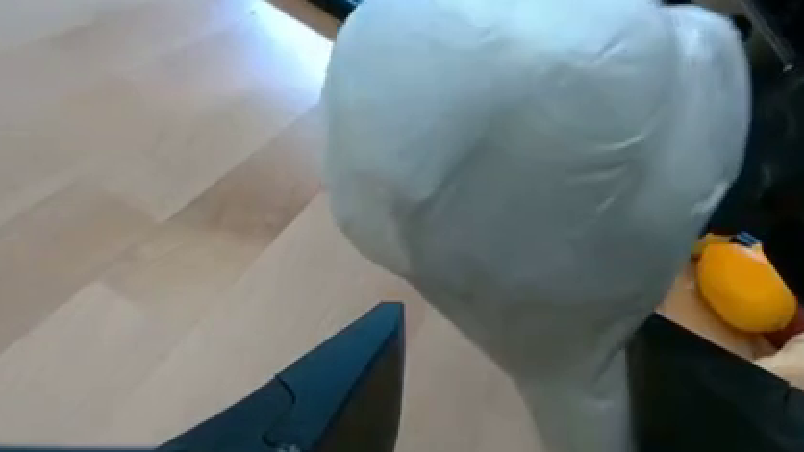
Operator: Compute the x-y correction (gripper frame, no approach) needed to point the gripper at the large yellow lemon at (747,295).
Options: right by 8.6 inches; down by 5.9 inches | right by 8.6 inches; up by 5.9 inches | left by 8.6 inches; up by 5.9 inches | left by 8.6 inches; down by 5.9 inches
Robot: right by 8.6 inches; down by 5.9 inches
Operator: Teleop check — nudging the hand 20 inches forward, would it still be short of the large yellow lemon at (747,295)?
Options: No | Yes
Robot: No
